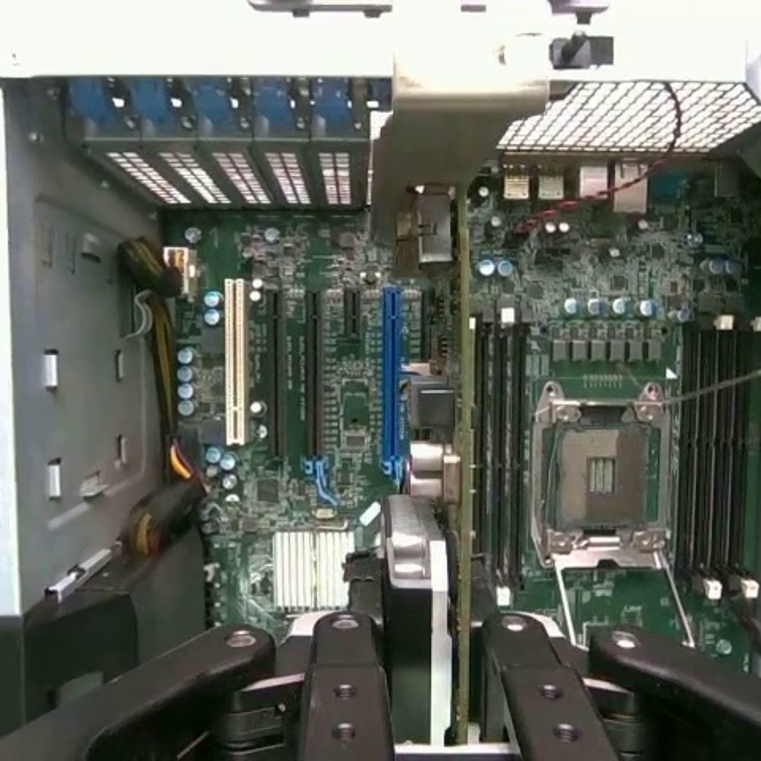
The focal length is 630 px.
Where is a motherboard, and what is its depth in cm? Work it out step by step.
Location: (619, 325)
Endpoints: (180, 423), (760, 415)
Span in pixels = √((760 - 180)² + (423 - 415)²) = 580 px
Physical span ≈ 31.9 cm
Depth = focal length × physical span / span in pixels = 630 × 31.9 / 580 = 34.6 cm
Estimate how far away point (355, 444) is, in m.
0.339
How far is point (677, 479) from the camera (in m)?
0.346
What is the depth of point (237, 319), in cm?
32.3
